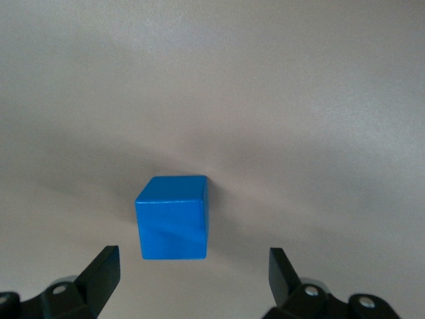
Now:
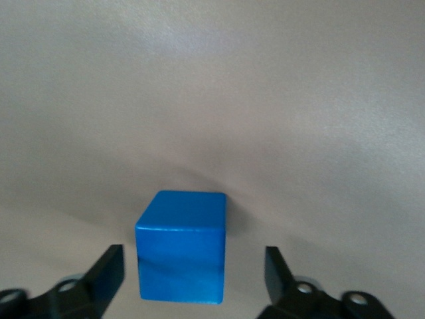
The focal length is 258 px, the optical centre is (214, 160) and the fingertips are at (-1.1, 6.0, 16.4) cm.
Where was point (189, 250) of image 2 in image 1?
[177, 217]
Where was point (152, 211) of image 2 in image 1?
[148, 190]
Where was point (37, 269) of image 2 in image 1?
[54, 246]
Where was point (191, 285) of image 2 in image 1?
[180, 244]
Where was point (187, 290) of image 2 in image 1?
[178, 249]
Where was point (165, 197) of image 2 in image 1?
[158, 181]
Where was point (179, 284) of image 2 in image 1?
[172, 245]
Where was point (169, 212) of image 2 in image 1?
[161, 191]
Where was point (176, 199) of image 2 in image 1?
[166, 182]
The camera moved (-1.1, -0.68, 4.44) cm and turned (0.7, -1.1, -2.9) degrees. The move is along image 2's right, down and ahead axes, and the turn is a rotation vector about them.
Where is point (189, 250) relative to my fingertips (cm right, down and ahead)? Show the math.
Same point in image 1: (177, 217)
Lens distortion: small
Without the rotation = (177, 217) rotated by (-0.7, 1.1, 2.9) degrees = (179, 218)
Parallax in y = 218 - 250 = -32 px
Pixels from centre = 218 - 160 = 58 px
Depth = (focal length * move down - pixels from centre * move ahead) / parallax = (258 * (-0.68) - 58 * 4.44) / (-32) = (-175.44 - 257.52) / (-32) = -432.96 / (-32) = 13.5 cm
Right of the camera = (x - centre x) * depth / focal length = (189 - 214) * 13.5 / 258 = -1.3 cm
Down from the camera = (y - centre y) * depth / focal length = (250 - 160) * 13.5 / 258 = 4.7 cm
From the fingertips = (right, down, depth) - fingertips = (-1.3, 4.7, 13.5) - (-1.1, 6.0, 16.4) = (-0.2, -1.3, -2.9) cm
Between the fingers? maybe
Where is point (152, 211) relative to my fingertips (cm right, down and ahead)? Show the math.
Same point in image 1: (148, 190)
Lens distortion: small
Without the rotation = (148, 190) rotated by (-0.7, 1.1, 2.9) degrees = (152, 190)
Parallax in y = 190 - 211 = -21 px
Pixels from centre = 190 - 160 = 30 px
Depth = (focal length * move down - pixels from centre * move ahead) / parallax = (258 * (-0.68) - 30 * 4.44) / (-21) = (-175.44 - 133.2) / (-21) = -308.64 / (-21) = 14.7 cm
Right of the camera = (x - centre x) * depth / focal length = (152 - 214) * 14.7 / 258 = -3.5 cm
Down from the camera = (y - centre y) * depth / focal length = (211 - 160) * 14.7 / 258 = 2.9 cm
From the fingertips = (right, down, depth) - fingertips = (-3.5, 2.9, 14.7) - (-1.1, 6.0, 16.4) = (-2.4, -3.1, -1.7) cm
Between the fingers? no
